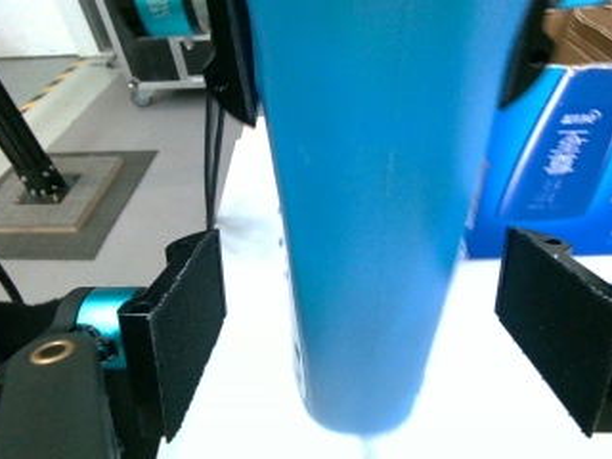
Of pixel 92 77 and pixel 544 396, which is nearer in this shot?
pixel 544 396

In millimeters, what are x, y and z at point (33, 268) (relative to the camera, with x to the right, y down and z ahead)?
(-815, 117, 1259)

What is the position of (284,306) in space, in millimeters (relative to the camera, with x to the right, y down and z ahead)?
(-17, 60, 325)

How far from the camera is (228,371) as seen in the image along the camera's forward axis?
0.290m

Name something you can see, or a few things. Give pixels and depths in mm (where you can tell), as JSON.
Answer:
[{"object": "bottle", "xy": [371, 192]}, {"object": "carton", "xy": [584, 144], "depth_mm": 260}]

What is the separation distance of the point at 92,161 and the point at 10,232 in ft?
1.302

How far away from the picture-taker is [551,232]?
1.037 ft

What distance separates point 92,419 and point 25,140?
161.9 cm

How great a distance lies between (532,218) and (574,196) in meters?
0.032

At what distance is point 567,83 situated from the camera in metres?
0.233

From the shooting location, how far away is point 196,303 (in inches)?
3.32

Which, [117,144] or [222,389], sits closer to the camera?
[222,389]

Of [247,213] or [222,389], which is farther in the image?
[247,213]

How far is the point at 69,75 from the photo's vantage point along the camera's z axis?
2324 mm

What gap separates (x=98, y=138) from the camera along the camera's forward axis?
5.882 feet

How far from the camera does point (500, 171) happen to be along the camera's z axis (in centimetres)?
27.8

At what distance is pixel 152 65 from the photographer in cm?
179.2

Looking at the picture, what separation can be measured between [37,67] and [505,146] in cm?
291.8
